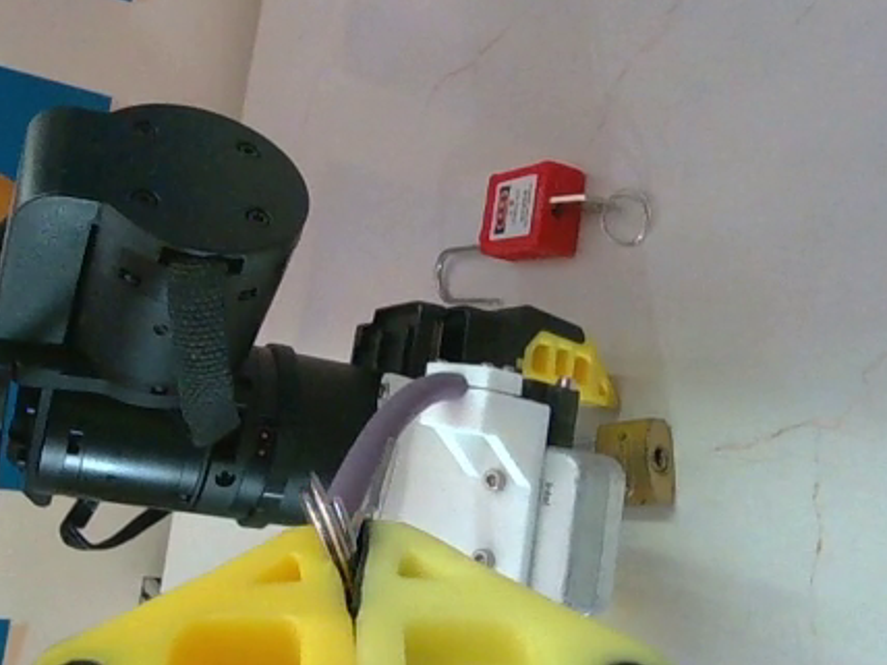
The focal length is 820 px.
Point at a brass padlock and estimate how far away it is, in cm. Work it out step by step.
Pixel: (645, 463)
Edge pixels: (634, 419), (634, 506)
Size in the image = 506 - 419 = 87 px
Actual size ≈ 3.0 cm
Distance from the camera = focal length · actual size / size in the image = 820 · 3.0 / 87 = 28.3 cm
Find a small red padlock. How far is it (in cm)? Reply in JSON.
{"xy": [535, 214], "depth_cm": 34.6}
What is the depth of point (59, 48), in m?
0.84
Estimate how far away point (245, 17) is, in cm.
92.2
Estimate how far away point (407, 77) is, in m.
0.53
